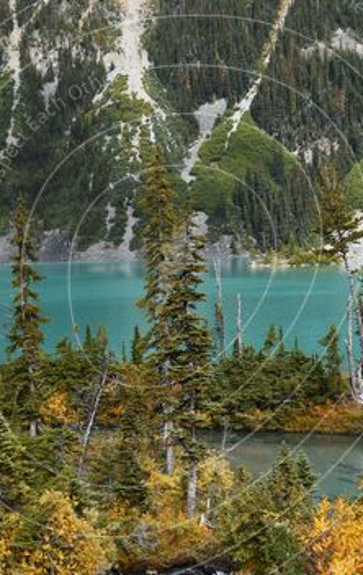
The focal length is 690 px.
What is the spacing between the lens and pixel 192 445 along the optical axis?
101 ft

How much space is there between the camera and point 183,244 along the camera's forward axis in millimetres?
30842

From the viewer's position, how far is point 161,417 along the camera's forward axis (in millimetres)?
33813

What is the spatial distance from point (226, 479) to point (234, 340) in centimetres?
2950

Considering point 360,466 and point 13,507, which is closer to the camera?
point 13,507

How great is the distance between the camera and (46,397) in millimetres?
40310

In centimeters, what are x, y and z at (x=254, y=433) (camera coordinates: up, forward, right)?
(-1065, 4956, 524)

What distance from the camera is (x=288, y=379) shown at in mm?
53152

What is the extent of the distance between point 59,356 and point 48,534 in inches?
929

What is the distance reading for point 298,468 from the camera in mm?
31357

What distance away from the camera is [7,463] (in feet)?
79.2

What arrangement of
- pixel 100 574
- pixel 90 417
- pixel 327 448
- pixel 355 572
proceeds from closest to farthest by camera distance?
pixel 355 572, pixel 100 574, pixel 90 417, pixel 327 448

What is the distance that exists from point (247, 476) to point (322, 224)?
58.9ft

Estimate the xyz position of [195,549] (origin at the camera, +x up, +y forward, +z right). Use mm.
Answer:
(-10733, 27748, 562)

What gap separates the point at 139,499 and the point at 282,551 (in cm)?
773

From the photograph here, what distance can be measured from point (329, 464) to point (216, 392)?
11632 millimetres

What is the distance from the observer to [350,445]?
153ft

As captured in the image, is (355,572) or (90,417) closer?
(355,572)

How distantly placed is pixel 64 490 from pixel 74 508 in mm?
991

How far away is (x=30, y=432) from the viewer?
126ft

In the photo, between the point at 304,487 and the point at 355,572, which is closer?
the point at 355,572

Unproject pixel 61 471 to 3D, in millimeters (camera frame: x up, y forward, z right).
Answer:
(-7616, 28079, -4941)

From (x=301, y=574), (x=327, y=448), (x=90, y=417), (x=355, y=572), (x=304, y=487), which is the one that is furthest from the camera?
(x=327, y=448)
